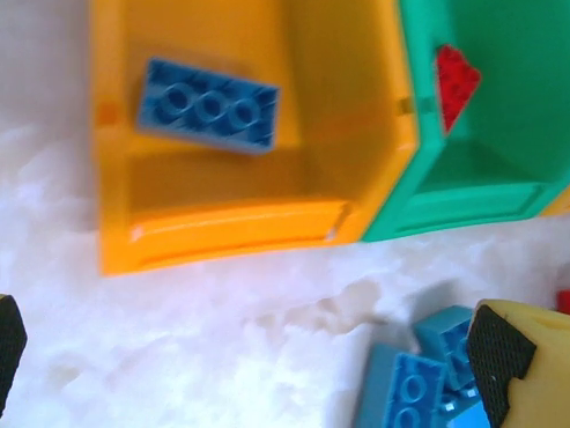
Sweeping your eyes right to left across the picture, which one do you see second, the blue brick at 205,107 or the red lego at 459,80?
(1) the blue brick (2) the red lego
1
To push the red lego at 459,80 off the nearer of the photo's left and right edges, which side of it do I poke, left or right?
(1) left (2) right
1
